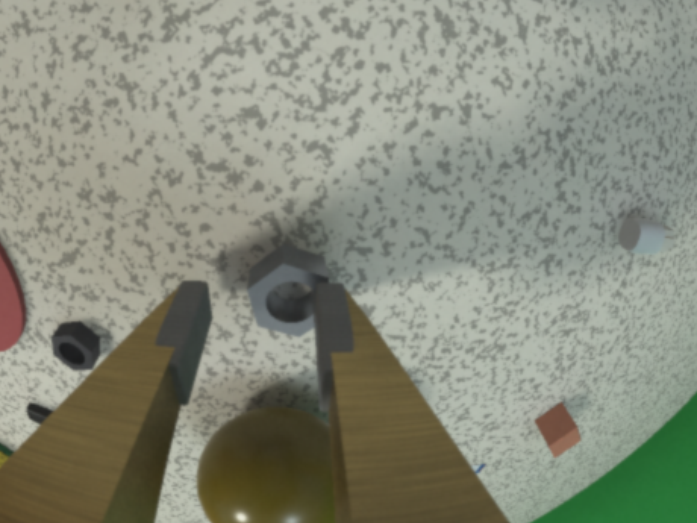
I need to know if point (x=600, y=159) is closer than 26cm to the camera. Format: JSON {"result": true}
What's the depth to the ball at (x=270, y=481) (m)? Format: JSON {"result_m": 0.115}
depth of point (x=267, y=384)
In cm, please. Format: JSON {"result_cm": 15.7}
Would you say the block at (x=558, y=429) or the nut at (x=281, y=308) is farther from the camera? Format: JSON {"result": "block"}
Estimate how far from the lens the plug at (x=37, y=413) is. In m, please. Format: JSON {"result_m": 0.149}
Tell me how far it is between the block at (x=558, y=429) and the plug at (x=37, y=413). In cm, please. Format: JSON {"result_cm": 29.7}
